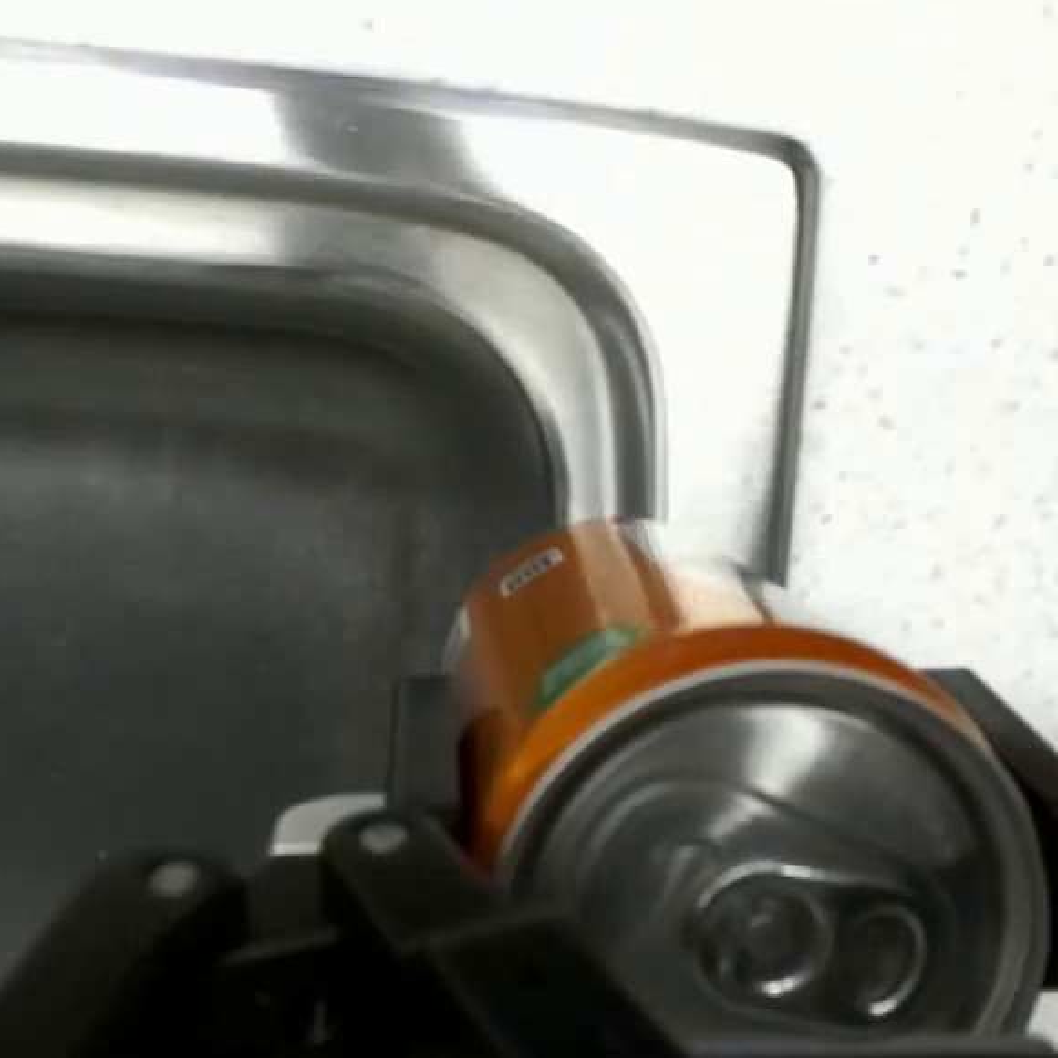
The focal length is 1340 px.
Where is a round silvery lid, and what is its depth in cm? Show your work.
Location: (783, 847)
Endpoints: (520, 850), (1037, 850)
Apparent span = 1037 - 520 = 517 px
Physical span ~ 5.2 cm
Depth = focal length * physical span / apparent span = 1340 * 5.2 / 517 = 13.5 cm
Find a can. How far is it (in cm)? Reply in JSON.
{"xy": [734, 787], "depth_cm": 13.9}
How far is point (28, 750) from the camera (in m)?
0.304
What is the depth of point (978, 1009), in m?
0.138
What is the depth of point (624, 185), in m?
0.287
